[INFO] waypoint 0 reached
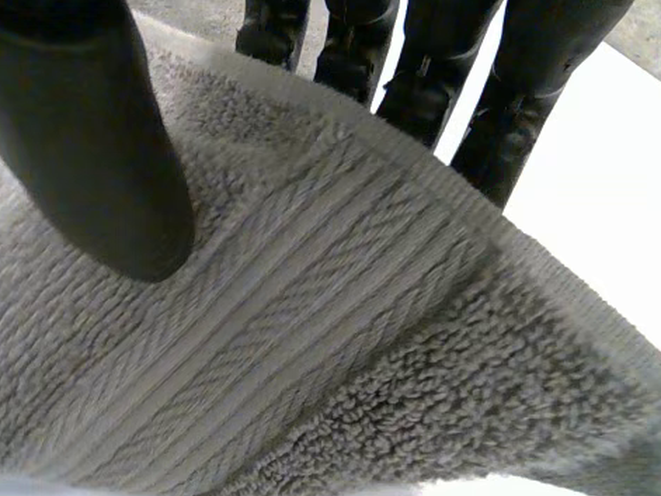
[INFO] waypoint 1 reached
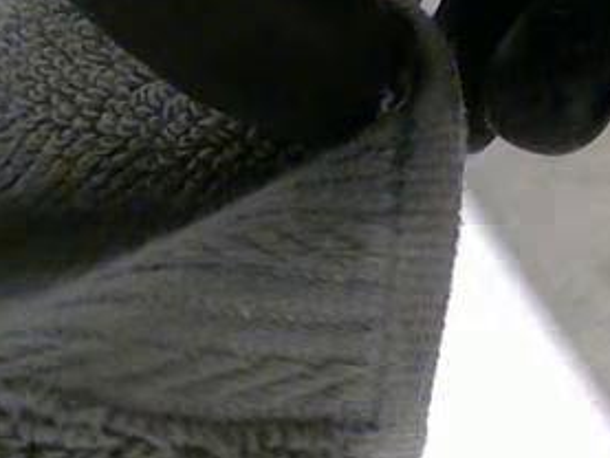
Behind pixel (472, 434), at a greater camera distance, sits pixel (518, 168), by 0.137 meters.
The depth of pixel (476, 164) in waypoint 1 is 0.658 meters.
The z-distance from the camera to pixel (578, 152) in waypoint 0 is 0.489 meters.
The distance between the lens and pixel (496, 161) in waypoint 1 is 0.647 meters.
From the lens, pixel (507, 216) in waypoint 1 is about 0.644 meters away.
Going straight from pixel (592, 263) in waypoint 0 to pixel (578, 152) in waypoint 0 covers 0.115 meters.
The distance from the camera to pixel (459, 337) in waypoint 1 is 0.545 meters.
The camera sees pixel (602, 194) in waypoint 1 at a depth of 0.596 meters.
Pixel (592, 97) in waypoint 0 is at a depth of 0.551 meters.
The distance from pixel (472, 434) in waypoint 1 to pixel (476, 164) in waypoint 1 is 0.235 meters.
